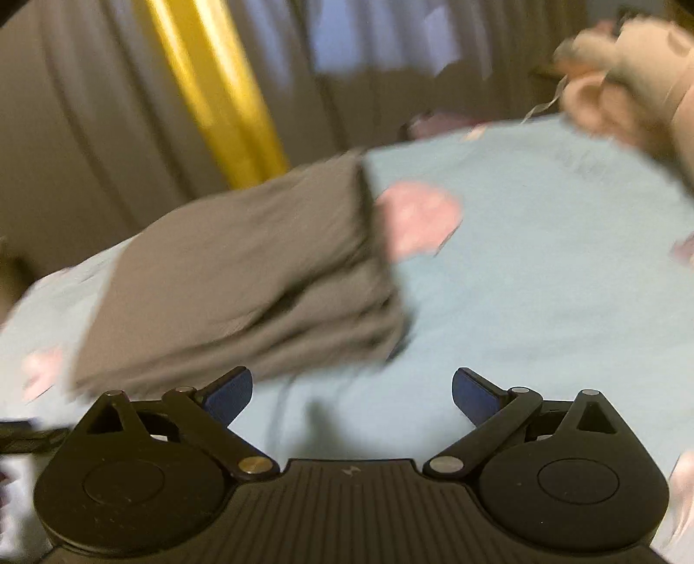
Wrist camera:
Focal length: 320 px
### what's the real distance pixel [320, 504] to the pants @ [242, 278]
Tell me briefly.
Around 8.9 inches.

### Estimate depth: pixel [320, 504]. Tell me briefly.
Somewhere near 1.8 inches.

### Please report the distance between the lens and pixel [239, 336]. Tell me briefly.
9.0 inches.

